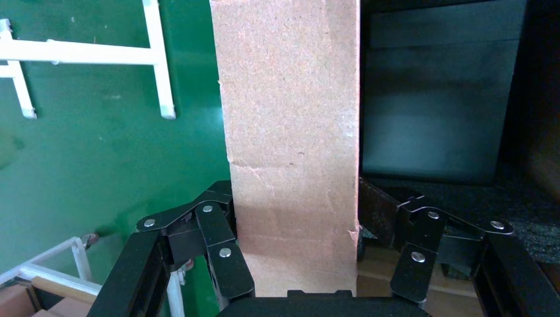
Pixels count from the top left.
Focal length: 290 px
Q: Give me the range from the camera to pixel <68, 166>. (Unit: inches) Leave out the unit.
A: 66.7
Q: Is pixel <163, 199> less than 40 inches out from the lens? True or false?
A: false
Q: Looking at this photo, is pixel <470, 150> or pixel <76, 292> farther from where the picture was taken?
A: pixel <76, 292>
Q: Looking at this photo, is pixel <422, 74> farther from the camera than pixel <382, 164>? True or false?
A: false
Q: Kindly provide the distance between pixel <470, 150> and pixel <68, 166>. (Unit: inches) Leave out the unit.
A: 79.0
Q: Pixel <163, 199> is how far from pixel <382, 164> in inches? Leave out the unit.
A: 52.9
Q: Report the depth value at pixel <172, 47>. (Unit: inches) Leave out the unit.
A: 44.5
